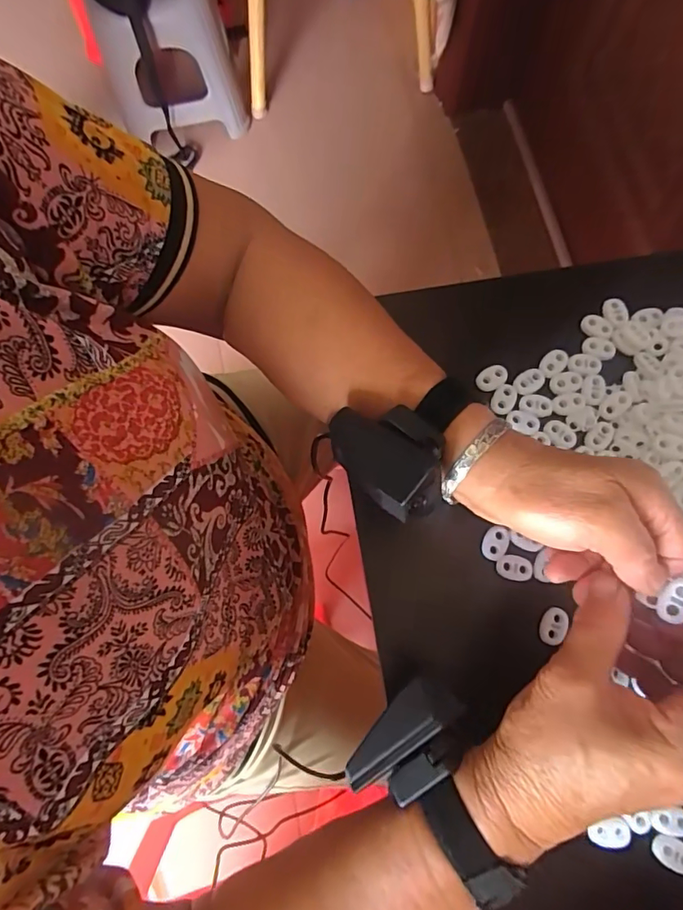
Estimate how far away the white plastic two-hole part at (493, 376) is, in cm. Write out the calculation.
Edges: (475, 378), (507, 378)
Physical size ≈ 2.2 cm
Size in the image = 507 − 475 = 32 px
Focal length ≈ 500 px
Depth = focal length × physical size / size in the image = 500 × 2.2 / 32 = 34.4 cm
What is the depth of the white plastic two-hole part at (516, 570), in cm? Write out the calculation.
Edges: (495, 568), (532, 568)
Physical size ≈ 2.4 cm
Size in the image = 532 − 495 = 37 px
Depth = focal length × physical size / size in the image = 500 × 2.4 / 37 = 32.4 cm
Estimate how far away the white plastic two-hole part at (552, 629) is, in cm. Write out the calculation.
Edges: (553, 607), (553, 647)
Physical size ≈ 2.5 cm
Size in the image = 647 − 607 = 40 px
Depth = focal length × physical size / size in the image = 500 × 2.5 / 40 = 31.2 cm
